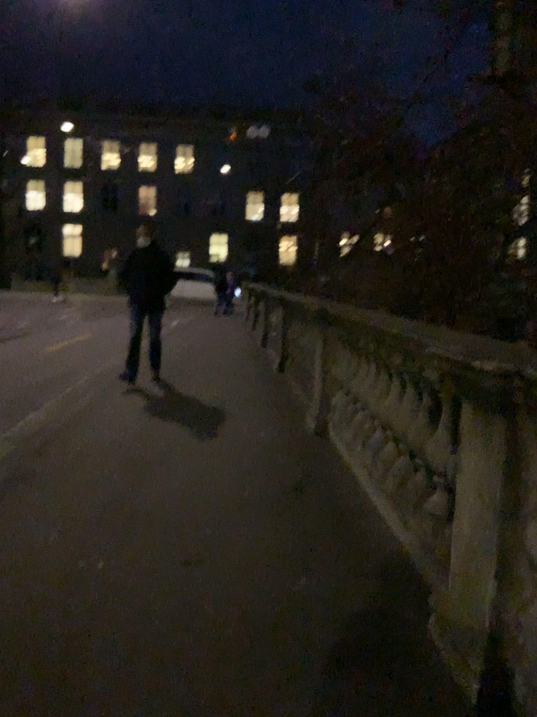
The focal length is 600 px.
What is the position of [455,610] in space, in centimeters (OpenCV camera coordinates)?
(63, 86, 200)

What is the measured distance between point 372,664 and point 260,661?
38 centimetres

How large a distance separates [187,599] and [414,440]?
4.23 ft

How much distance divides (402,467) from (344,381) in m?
1.28

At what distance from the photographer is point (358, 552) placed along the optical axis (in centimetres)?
289

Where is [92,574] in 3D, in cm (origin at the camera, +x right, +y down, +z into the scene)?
(-78, 100, 268)

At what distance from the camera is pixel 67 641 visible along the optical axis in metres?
2.18

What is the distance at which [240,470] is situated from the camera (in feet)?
13.4

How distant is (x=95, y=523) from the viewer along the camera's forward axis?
10.6 feet

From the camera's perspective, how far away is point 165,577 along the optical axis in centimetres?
265

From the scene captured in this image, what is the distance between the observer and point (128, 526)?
3189mm

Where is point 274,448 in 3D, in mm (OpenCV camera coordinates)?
(51, 746, 4598)

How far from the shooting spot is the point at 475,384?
5.88 feet

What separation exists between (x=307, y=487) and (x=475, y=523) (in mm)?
1928

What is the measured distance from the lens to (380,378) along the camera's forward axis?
3.54 metres

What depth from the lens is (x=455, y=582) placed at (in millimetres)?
2033

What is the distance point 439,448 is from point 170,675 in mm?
1369

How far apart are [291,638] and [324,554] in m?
0.68
